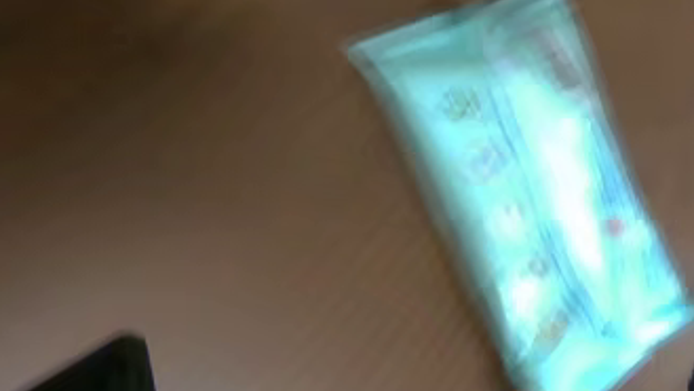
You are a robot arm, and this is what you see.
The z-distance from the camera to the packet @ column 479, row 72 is 23 cm.
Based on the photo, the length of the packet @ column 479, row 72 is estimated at 15 cm.
